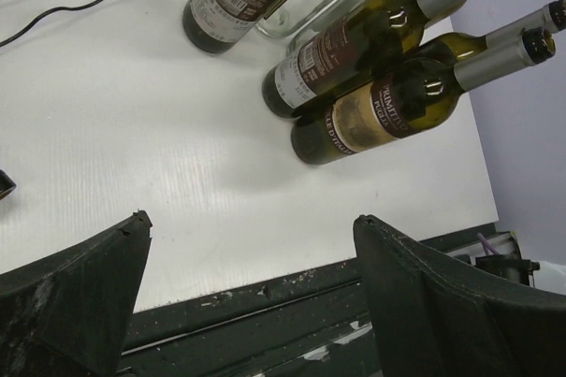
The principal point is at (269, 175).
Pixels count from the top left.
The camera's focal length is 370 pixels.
Query: Tell me where the label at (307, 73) is, measured from the fingertips: x, y, z in metres, camera axes x right, y down, z forward.
Result: (0.050, -0.134, 0.264)
Query: Estimate the offset from the camera to the wine bottle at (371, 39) in metres, expressed along x right, y down, z forward.
Result: (0.099, -0.130, 0.349)
